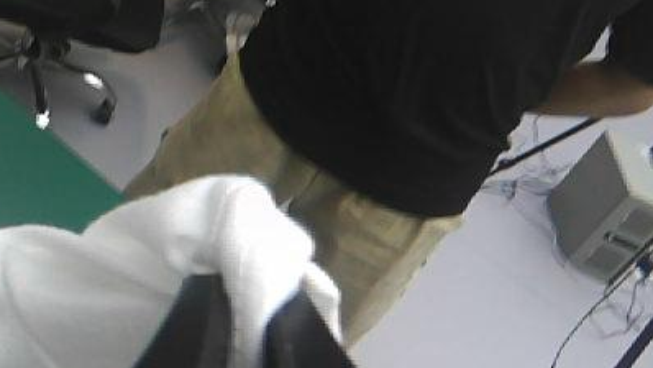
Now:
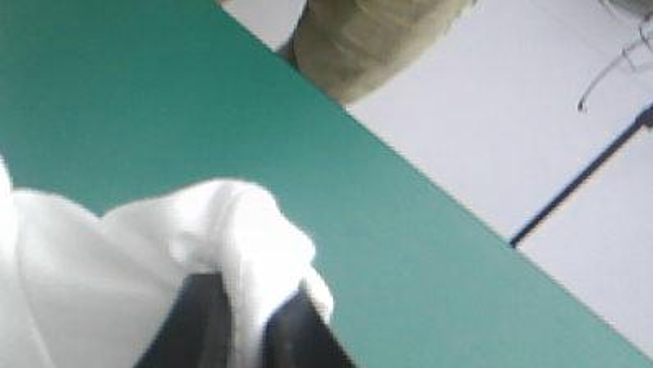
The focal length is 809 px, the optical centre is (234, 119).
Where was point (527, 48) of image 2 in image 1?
[494, 308]
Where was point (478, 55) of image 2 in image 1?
[447, 313]
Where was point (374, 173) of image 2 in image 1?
out of view
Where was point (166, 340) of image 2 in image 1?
on the gripper
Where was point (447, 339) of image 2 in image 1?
out of view
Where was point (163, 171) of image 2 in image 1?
out of view
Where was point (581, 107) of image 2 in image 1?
out of view
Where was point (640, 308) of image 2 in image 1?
out of view
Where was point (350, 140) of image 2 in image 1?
out of view
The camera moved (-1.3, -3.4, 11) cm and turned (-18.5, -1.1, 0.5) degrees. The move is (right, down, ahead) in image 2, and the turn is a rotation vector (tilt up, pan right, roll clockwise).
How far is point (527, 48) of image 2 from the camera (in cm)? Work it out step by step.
Same point in image 1: (494, 308)
Lens distortion: small
Corrected for the turn = (494, 308) rotated by (18.5, 1.1, -0.5) degrees = (506, 41)
Disparity in x = 506 - 527 = -21 px
Pixels from centre = 506 - 234 = 272 px
Depth = (focal length * move right - pixels from centre * move ahead) / disparity = (809 * (-1.3) - 272 * 11) / (-21) = (-1051.7 - 2992) / (-21) = -4043.7 / (-21) = 192.6 cm
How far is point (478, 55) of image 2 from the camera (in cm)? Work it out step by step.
Same point in image 1: (447, 313)
Lens distortion: small
Corrected for the turn = (447, 313) rotated by (18.5, 1.1, -0.5) degrees = (459, 46)
Disparity in x = 459 - 478 = -19 px
Pixels from centre = 459 - 234 = 225 px
Depth = (focal length * move right - pixels from centre * move ahead) / disparity = (809 * (-1.3) - 225 * 11) / (-19) = (-1051.7 - 2475) / (-19) = -3526.7 / (-19) = 185.6 cm
